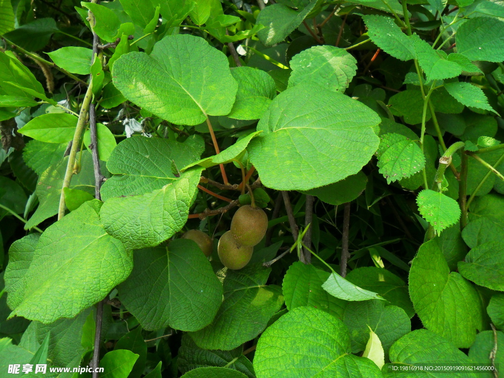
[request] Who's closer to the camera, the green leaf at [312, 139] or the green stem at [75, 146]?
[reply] The green leaf.
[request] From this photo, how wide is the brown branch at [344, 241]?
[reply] 0.8 cm.
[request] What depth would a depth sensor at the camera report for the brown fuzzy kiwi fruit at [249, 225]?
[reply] 54.4 cm.
